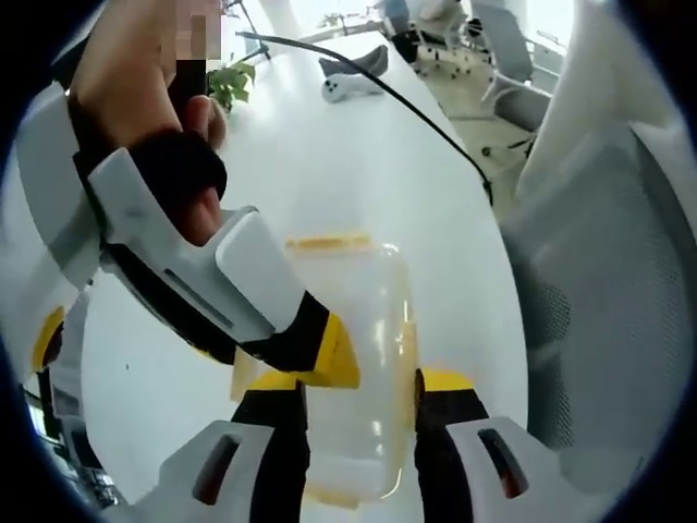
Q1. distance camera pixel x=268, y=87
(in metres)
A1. 0.609 metres

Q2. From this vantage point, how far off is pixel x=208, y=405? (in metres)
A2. 0.189 metres

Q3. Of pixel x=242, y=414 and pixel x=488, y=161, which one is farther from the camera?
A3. Pixel x=488, y=161

